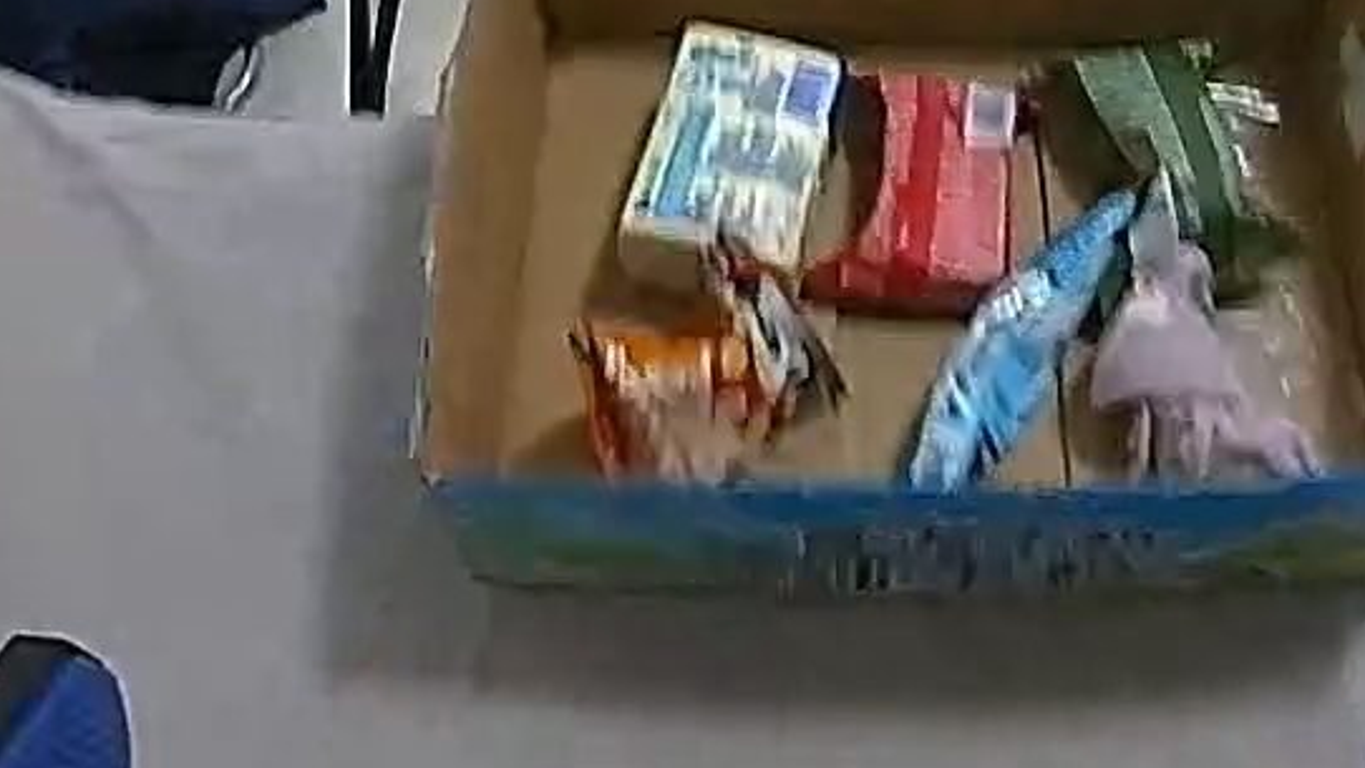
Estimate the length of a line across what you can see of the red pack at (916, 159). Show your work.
Real span ~ 9.3 cm
Opposite edges: (904, 313), (923, 74)
Span in the image = sqrt((923 - 904)**2 + (313 - 74)**2) = 240 px
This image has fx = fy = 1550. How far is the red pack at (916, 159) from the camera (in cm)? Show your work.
Distance = focal length * real span / span in the image = 1550 * 9.3 / 240 = 60.1 cm
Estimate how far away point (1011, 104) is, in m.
0.59
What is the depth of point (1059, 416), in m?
0.54
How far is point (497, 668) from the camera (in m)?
0.49
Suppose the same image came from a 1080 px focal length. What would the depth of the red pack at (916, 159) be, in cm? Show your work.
Distance = focal length * real span / span in the image = 1080 * 9.3 / 240 = 41.9 cm
